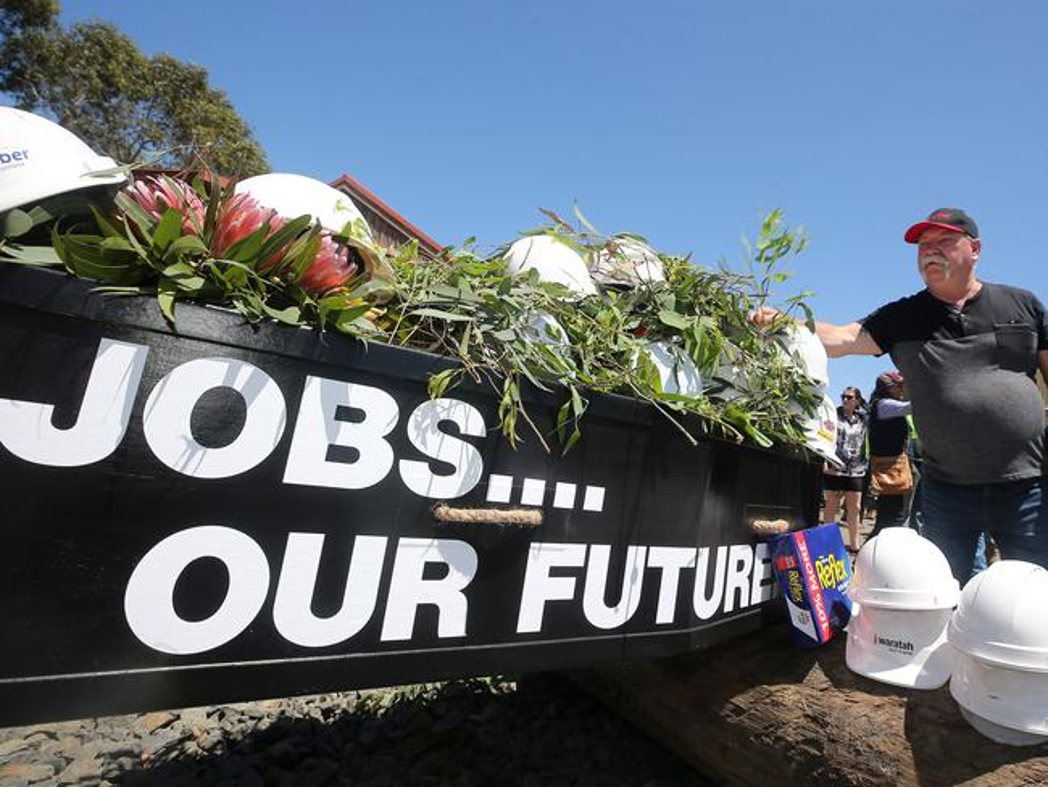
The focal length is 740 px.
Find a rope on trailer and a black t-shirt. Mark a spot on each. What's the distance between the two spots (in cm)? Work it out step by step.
Rope on trailer: at (489, 515), depth ≈ 129.7 cm
Black t-shirt: at (971, 381), depth ≈ 205.0 cm
Offset in the image plane ≈ 131.7 cm
Depth offset = 205.0 - 129.7 = 75.3 cm
Straight-line distance = sqrt(offset in the image plane^2 + depth offset^2) = sqrt(131.7^2 + 75.3^2) = 151.7 cm
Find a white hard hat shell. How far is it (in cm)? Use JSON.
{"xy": [302, 199], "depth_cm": 142.6}
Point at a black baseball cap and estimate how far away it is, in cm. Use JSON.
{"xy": [944, 223], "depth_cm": 209.0}
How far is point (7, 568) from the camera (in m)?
0.953
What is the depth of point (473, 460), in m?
1.288
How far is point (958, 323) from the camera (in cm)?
210.4
